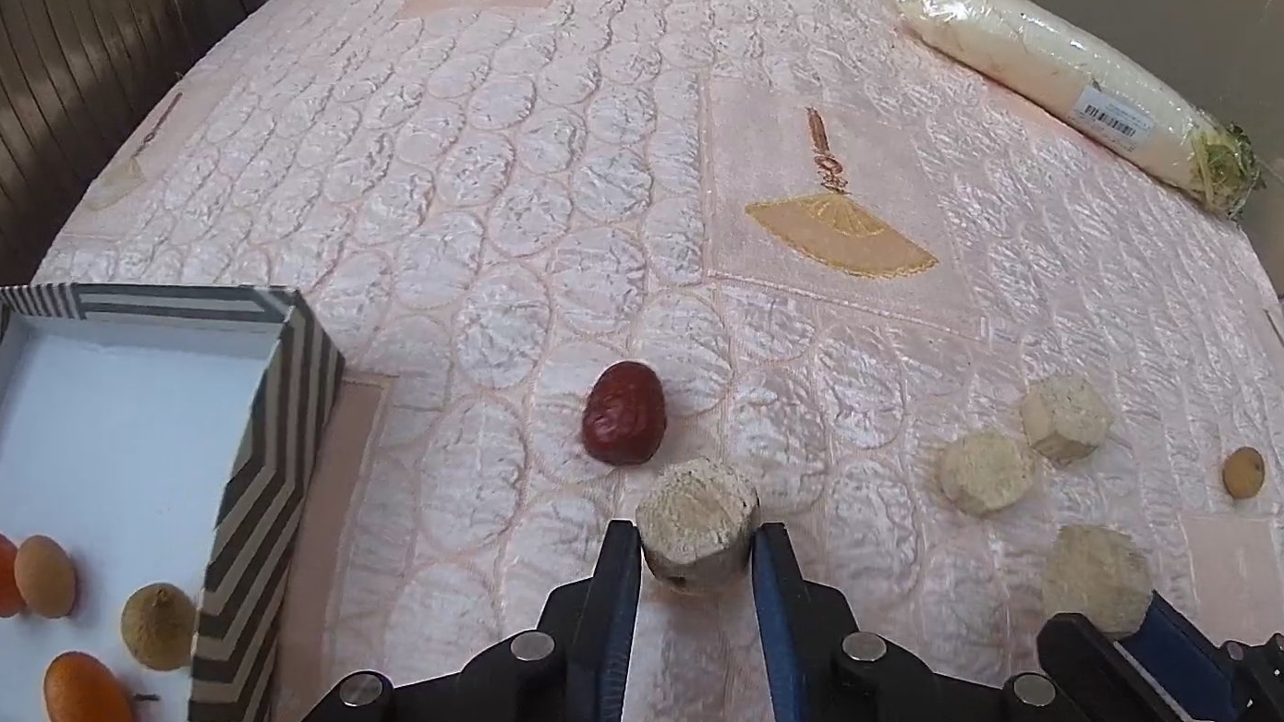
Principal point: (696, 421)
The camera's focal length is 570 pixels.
Along the camera axes (x right, y down, z forward), how far is the red date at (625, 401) from the camera in each direction? Give signed values in inches.

(-0.6, -0.1, 5.5)

how far is the round pale chunk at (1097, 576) from the camera along each axis (x right, y down, z forward)? give three numbers in inches.

(3.9, 1.6, 4.3)

